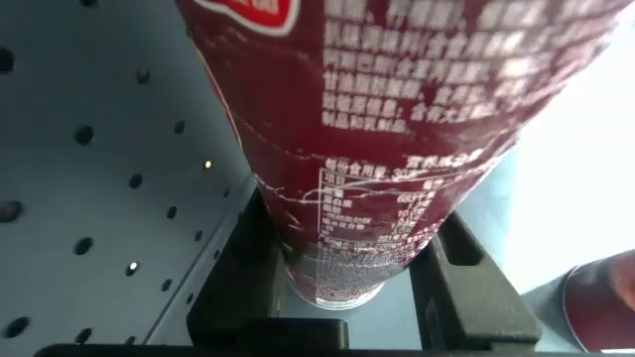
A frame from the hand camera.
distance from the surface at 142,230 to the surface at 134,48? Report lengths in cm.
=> About 6.4 centimeters, straight-line.
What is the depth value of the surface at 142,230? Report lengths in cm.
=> Roughly 12.1 centimeters from the viewpoint.
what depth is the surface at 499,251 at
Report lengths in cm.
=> It's about 20.6 centimeters away.
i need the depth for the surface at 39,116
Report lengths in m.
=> Its depth is about 0.077 meters.
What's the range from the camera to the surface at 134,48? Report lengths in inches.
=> About 3.7 inches from the camera.
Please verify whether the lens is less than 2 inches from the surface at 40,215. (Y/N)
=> N
